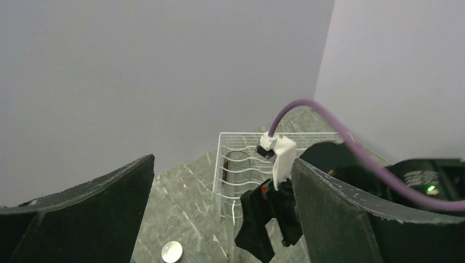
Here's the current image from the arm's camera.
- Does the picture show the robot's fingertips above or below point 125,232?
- above
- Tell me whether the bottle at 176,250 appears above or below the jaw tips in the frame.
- below
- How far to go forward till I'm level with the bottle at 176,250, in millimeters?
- 6 mm
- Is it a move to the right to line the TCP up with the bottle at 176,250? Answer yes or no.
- no
